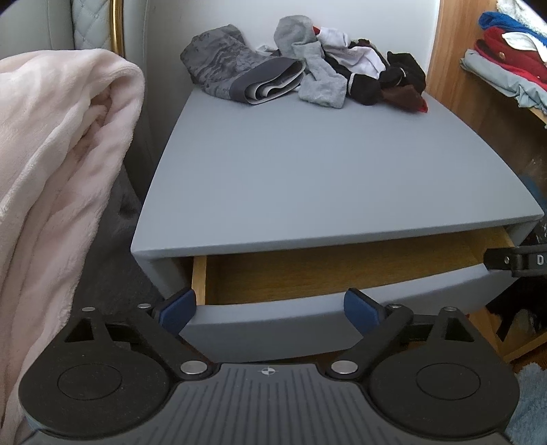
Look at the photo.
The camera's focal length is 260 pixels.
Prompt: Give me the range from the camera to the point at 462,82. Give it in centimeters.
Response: 37.6 cm.

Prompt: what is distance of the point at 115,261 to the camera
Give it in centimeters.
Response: 22.5 cm.

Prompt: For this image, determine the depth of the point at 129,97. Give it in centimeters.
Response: 21.7 cm.

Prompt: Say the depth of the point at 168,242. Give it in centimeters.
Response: 17.0 cm.

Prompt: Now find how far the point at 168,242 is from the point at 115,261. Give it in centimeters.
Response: 10.5 cm.

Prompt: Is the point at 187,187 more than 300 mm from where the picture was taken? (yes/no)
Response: No.

